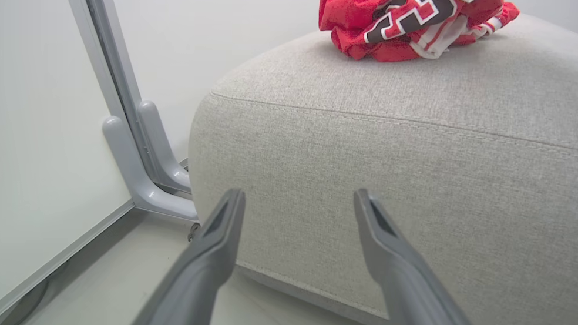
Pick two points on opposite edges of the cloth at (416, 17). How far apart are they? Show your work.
True span ≈ 22.7 cm
Edge pixels: (319, 17), (515, 17)
Span in the image = 515 - 319 = 196 px
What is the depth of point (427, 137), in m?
0.223
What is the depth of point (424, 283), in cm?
6.3
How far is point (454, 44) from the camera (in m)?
0.305
